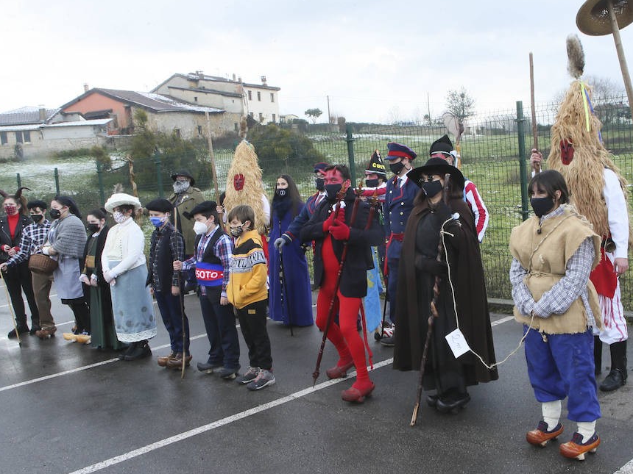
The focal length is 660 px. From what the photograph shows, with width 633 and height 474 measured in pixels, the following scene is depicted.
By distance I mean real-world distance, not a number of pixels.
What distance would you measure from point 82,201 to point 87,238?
38.7 feet

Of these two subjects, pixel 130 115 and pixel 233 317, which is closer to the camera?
pixel 233 317

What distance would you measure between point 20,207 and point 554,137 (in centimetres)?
775

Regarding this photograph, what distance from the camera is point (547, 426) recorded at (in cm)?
435

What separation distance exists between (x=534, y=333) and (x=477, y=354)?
0.80 m

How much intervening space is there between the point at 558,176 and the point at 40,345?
7267mm

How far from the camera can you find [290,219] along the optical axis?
8209 millimetres

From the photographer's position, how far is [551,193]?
401 centimetres

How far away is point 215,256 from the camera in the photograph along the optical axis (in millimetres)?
6463

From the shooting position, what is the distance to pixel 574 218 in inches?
158

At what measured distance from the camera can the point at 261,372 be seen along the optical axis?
627 centimetres

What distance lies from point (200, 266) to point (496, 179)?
462 centimetres

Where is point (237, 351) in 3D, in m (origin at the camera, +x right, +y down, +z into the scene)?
(-0.77, 1.13, 6.60)

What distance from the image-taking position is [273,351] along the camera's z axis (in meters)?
7.42

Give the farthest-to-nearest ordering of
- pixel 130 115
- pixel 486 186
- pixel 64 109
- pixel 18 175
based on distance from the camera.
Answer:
pixel 64 109, pixel 130 115, pixel 18 175, pixel 486 186

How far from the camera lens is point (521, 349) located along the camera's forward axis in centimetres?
656

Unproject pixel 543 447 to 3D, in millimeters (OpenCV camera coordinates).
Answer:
(1549, 1440, 4338)

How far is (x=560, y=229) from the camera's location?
399 centimetres

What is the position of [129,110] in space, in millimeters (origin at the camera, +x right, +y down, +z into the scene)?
(-13561, -9264, 49999)

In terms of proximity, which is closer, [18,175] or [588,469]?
[588,469]

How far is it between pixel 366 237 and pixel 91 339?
14.5 ft

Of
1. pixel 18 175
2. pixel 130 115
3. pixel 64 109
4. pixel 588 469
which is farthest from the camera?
pixel 64 109

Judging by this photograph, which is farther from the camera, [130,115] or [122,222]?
[130,115]
